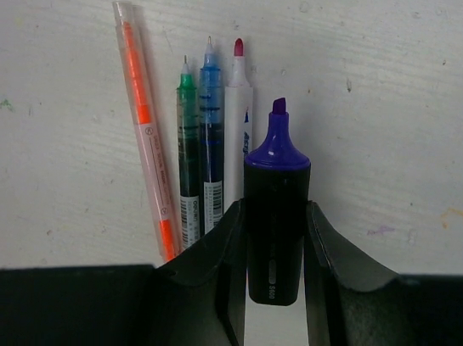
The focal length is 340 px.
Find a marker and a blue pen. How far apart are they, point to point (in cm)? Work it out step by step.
Marker: pixel (239, 92), depth ≈ 14.5 cm
Blue pen: pixel (210, 87), depth ≈ 14.7 cm
Difference across the image ≈ 1.3 cm
Depth difference = 14.7 - 14.5 = 0.2 cm
Straight-line distance = √(difference across the image² + depth difference²) = √(1.3² + 0.2²) = 1.3 cm
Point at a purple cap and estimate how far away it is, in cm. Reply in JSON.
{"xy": [276, 154], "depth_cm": 13.2}
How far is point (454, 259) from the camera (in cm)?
16.6
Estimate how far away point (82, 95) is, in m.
0.159
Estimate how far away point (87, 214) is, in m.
0.173
